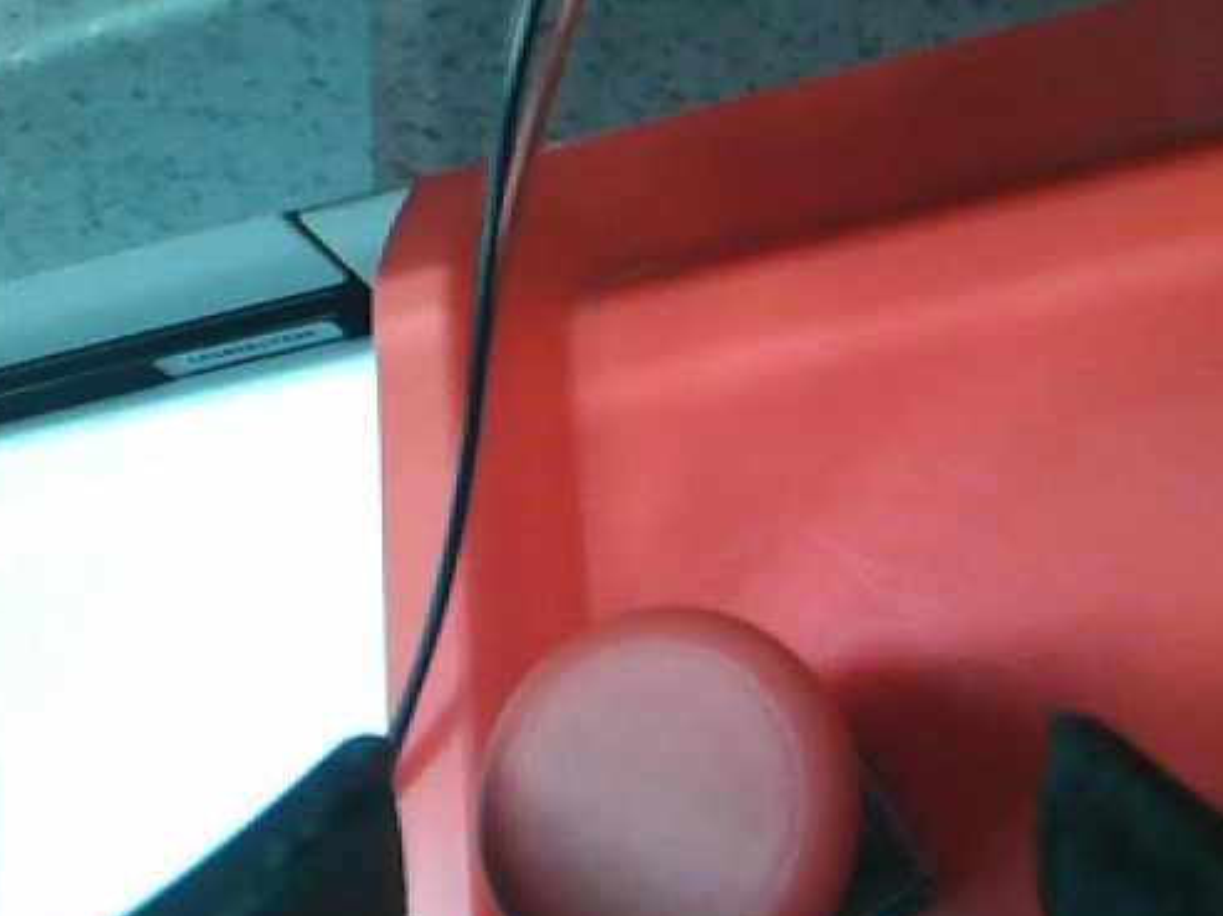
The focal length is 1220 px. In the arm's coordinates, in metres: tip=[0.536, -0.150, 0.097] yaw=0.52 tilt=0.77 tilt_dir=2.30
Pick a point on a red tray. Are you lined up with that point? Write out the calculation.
Red tray: pixel (1035, 415)
Where the gripper would land, going straight down: (743, 820)
Error right in the picture ≈ 0.036 m
Error up in the picture ≈ 0.071 m
Picture right, in the arm's axes = (cos(yaw), sin(yaw)) = (cos(0.52), sin(0.52)) = (0.868, 0.497)
Picture up, in the arm's axes = (-sin(yaw), cos(yaw)) = (-0.497, 0.868)
Move = error right * picture right + error up * picture up = 0.036 * (0.868, 0.497) + 0.071 * (-0.497, 0.868) = (-0.004, 0.080) m
Target = tip + move = (0.536, -0.150) + (-0.004, 0.080) = (0.532, -0.070) m
Length of the move = sqrt((-0.004)^2 + 0.080^2) = 0.080 m
Lined up (within 0.02 m)? 0.080 >= 0.02, so no
